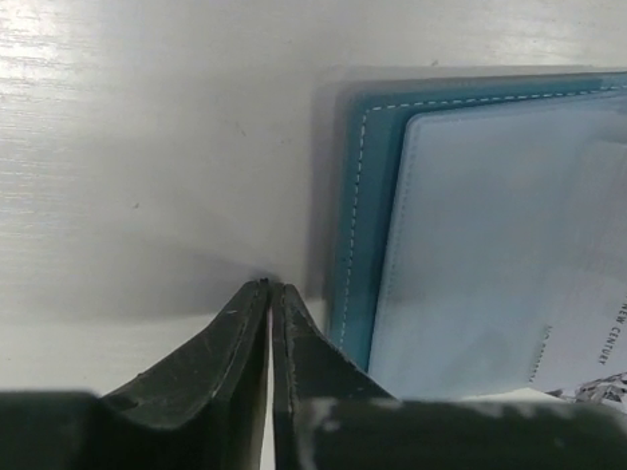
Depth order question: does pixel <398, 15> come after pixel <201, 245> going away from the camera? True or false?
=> false
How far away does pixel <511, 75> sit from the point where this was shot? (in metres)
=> 0.13 m
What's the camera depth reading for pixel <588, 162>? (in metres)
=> 0.14 m
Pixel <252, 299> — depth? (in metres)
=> 0.12 m
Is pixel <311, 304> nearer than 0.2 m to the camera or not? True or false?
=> true
